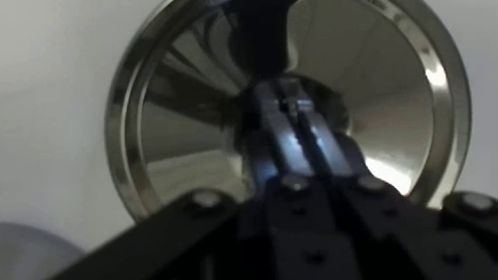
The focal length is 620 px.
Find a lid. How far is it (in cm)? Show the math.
Location: (381, 65)
Endpoints: (110, 90), (465, 72)
Size in pixels = sqrt((465 - 110)**2 + (90 - 72)**2) = 355 px
True size ~ 10.3 cm
Distance = focal length * true size / size in pixels = 620 * 10.3 / 355 = 18.0 cm
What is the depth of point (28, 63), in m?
0.201
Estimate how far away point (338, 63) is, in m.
0.179
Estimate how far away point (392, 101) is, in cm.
18.0
